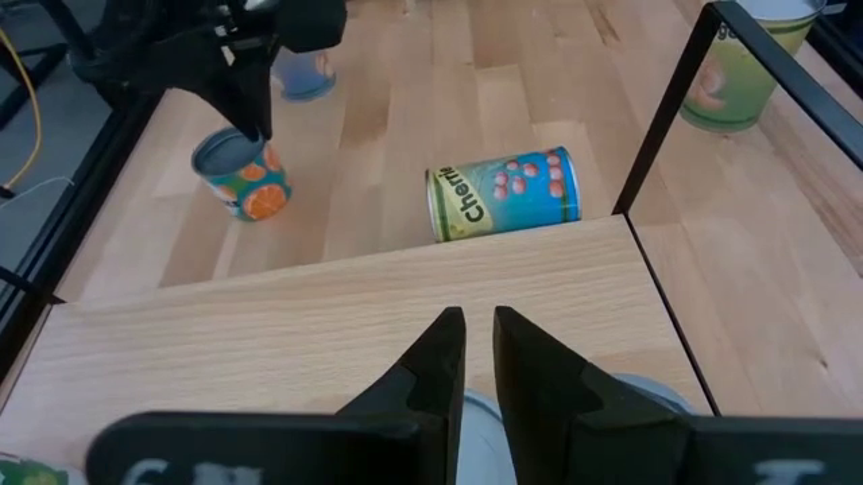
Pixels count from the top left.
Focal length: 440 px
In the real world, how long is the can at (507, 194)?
around 98 millimeters
